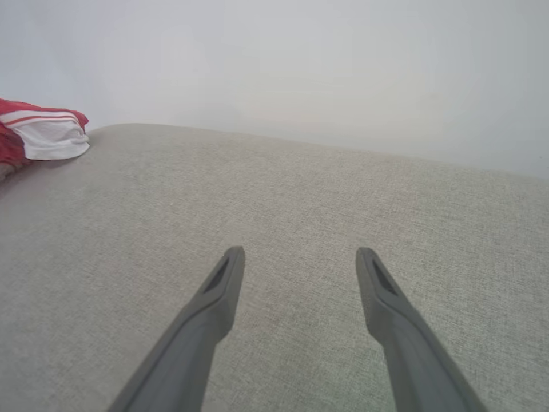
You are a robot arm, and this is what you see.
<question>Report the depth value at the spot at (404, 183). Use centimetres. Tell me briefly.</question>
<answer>Looks like 26.7 cm.</answer>
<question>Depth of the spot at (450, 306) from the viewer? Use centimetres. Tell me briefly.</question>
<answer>About 16.3 cm.</answer>
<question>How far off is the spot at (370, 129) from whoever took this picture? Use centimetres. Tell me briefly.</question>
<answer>Close to 49.6 cm.</answer>
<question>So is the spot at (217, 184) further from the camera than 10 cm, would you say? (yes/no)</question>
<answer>yes</answer>
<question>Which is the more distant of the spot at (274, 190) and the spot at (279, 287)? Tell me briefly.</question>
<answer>The spot at (274, 190) is further away.</answer>
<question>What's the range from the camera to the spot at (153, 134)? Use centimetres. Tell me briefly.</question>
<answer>Its depth is about 47.0 cm.</answer>
